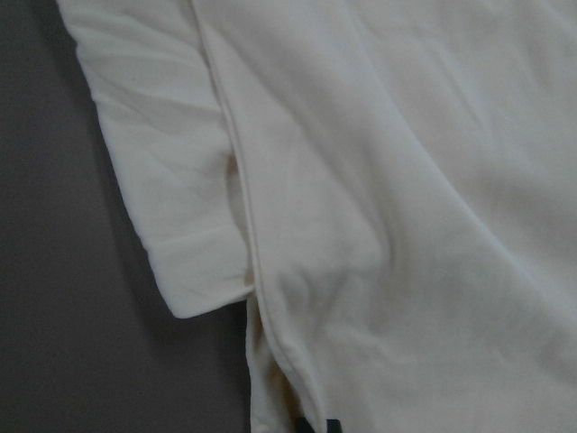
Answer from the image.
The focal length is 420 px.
i need the depth for the surface at <275, 168>
Give it in cm.
Answer:
14.7
The surface at <275, 168> is how far from the surface at <490, 45> in cm?
Answer:
11.6
In this photo, does the surface at <505, 329> lie less than 7.8 cm from the point the shot was taken from? Return a boolean.
Answer:
False
At what distance from the camera does the surface at <163, 243> appear in cm?
Answer:
13.7
Which is the more faraway one, the surface at <490, 45> or the surface at <350, 342>?
Answer:
surface at <490, 45>
the camera and the surface at <116, 414> more than 9.8 cm apart? Return a boolean.
Answer:
True
